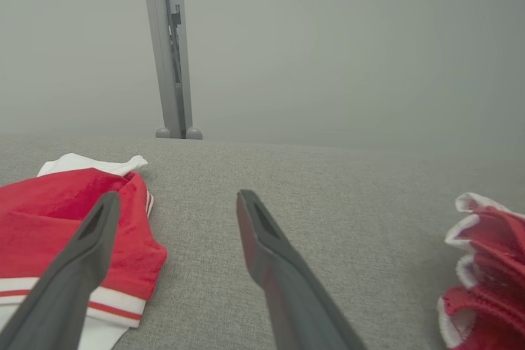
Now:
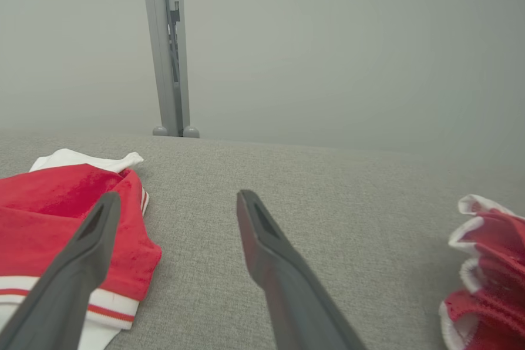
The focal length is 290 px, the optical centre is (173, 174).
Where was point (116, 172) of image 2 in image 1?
[121, 175]
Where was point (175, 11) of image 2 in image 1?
[176, 14]
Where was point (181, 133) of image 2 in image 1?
[183, 134]
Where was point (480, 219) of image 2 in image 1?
[476, 216]
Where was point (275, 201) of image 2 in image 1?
[276, 201]
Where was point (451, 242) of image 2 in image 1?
[447, 240]
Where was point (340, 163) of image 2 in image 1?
[341, 162]
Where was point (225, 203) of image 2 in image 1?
[228, 204]
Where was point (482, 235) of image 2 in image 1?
[478, 232]
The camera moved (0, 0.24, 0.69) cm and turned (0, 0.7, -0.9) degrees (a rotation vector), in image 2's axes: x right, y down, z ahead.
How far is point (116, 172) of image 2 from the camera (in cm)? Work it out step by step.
In image 1: (121, 175)
Lens distortion: small
With the camera's turn undone = (121, 175) rotated by (0, -0.7, 0.9) degrees = (117, 174)
Disparity in y = 174 - 172 = 2 px, too small to triangulate
Depth ~ 26.3 cm
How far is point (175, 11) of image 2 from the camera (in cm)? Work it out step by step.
In image 1: (176, 14)
Lens distortion: small
With the camera's turn undone = (176, 14) rotated by (0, -0.7, 0.9) degrees = (175, 14)
Disparity in y = 14 - 11 = 3 px, too small to triangulate
Depth ~ 55.4 cm
